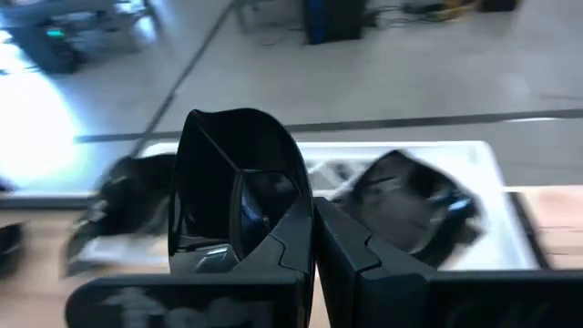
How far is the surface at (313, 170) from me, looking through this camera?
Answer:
28.4 cm
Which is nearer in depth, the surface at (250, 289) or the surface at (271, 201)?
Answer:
the surface at (250, 289)
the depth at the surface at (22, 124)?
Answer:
251.4 cm
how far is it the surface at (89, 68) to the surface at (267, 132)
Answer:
364.9 cm
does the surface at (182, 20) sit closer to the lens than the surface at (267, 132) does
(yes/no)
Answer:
no
